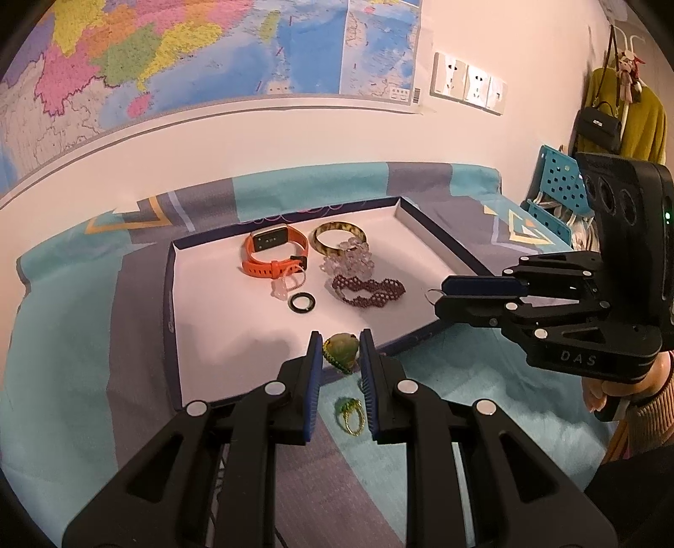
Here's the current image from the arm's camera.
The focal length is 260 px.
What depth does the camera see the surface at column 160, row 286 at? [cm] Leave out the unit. 22.2
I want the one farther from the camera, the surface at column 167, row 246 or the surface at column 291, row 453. surface at column 167, row 246
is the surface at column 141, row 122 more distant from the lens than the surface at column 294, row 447 yes
